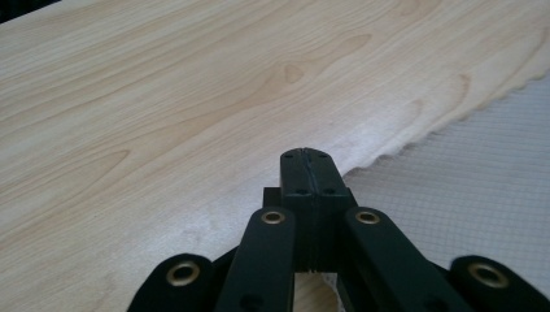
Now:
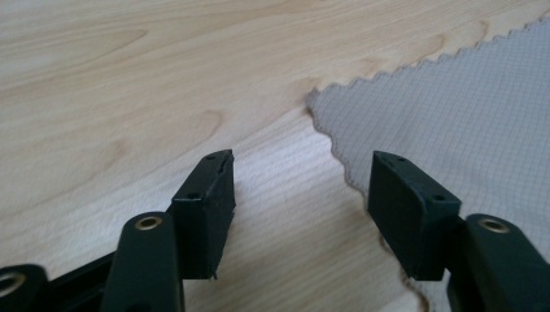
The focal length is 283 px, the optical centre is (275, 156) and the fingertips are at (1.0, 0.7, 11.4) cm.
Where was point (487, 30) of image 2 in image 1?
[468, 85]
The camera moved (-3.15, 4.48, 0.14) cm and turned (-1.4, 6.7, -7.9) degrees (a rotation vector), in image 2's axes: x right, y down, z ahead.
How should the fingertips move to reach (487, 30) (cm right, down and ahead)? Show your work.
Same point in image 1: (468, 85)
Lens distortion: small
Corrected for the turn = (468, 85) rotated by (1.4, -6.7, 7.9) degrees = (431, 106)
Shift in y = 106 - 30 = 76 px
Pixels from centre = 106 - 156 = -50 px
Depth = (focal length * move down - pixels from centre * move ahead) / shift = (283 * 4.48 - (-50) * 0.14) / 76 = (1267.84 - (-7)) / 76 = 1274.84 / 76 = 16.8 cm
Right of the camera ~ 12.7 cm
Down from the camera ~ -7.6 cm
Offset = (right, down, depth) - fingertips = (12.7, -7.6, 16.8) - (1.0, 0.7, 11.4) = (11.7, -8.3, 5.4) cm
Is that point where the fingertips would close? no
